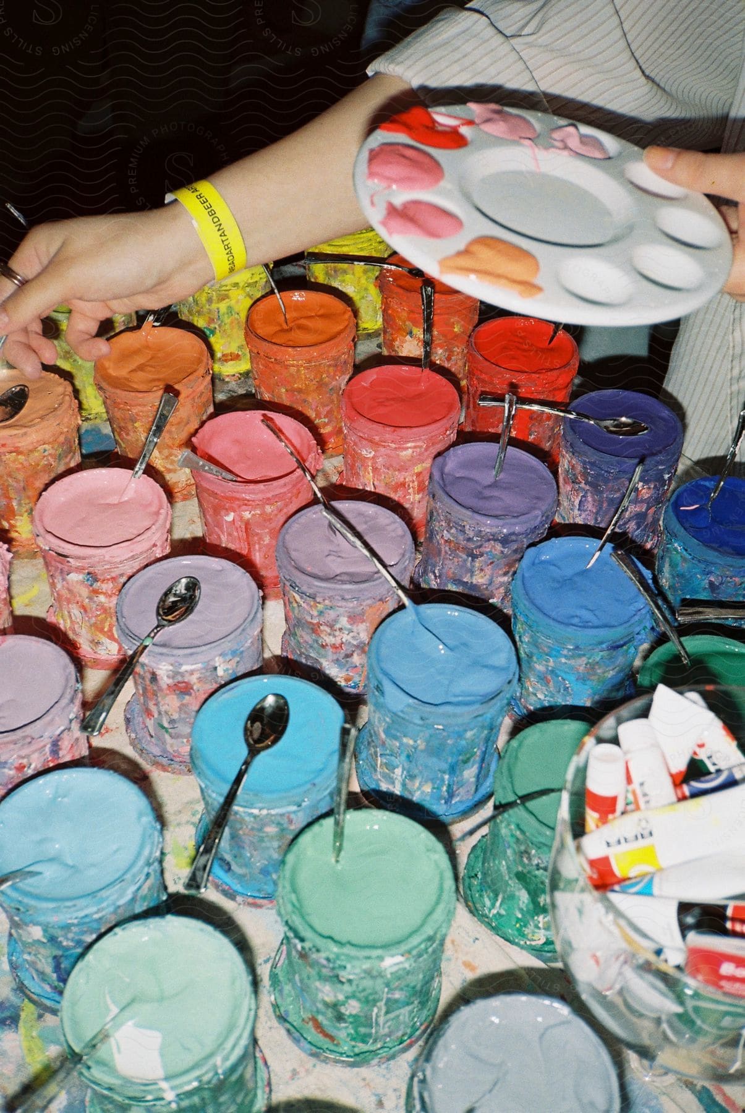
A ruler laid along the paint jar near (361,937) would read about 10.9 cm.
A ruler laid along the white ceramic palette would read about 17.0 cm.
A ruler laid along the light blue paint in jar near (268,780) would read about 10.8 cm.
